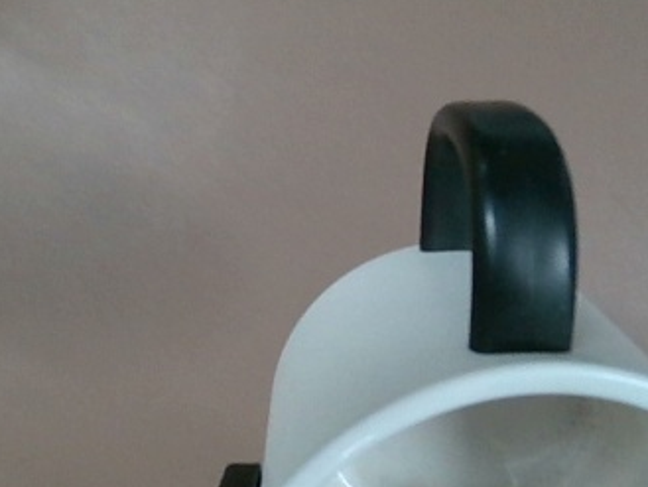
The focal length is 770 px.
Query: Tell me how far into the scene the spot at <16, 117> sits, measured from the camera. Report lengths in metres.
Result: 0.455
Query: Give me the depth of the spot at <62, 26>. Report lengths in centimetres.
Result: 45.4
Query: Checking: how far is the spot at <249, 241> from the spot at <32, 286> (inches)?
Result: 5.3
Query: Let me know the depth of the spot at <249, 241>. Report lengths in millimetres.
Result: 457
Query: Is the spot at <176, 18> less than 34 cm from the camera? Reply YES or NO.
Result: NO
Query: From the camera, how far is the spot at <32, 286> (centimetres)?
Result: 45.7
